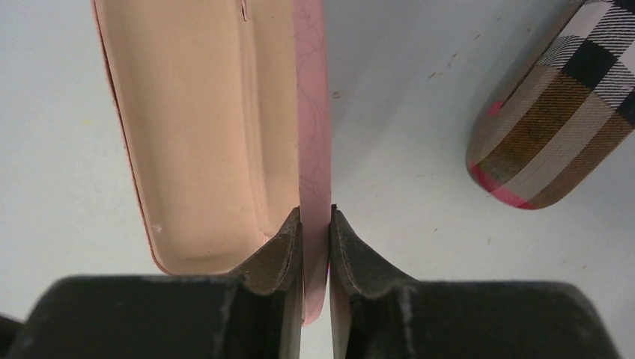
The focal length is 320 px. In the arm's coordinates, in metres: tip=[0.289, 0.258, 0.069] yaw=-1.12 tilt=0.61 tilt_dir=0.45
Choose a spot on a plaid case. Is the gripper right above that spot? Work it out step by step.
Plaid case: pixel (547, 132)
Going straight down, the gripper lands at: (317, 181)
Gap right in the image ≈ 0.115 m
Gap up in the image ≈ 0.036 m
Image right, in the arm's axes = (cos(yaw), sin(yaw)) = (cos(-1.12), sin(-1.12)) = (0.436, -0.900)
Image up, in the arm's axes = (-sin(yaw), cos(yaw)) = (0.900, 0.436)
Move = gap right * image right + gap up * image up = 0.115 * (0.436, -0.900) + 0.036 * (0.900, 0.436) = (0.083, -0.088) m
Target = tip + move = (0.289, 0.258) + (0.083, -0.088) = (0.372, 0.170) m
Distance to move = sqrt(0.083^2 + (-0.088)^2) = 0.121 m
Lined up (within 0.02 m)? 0.121 >= 0.02, so no
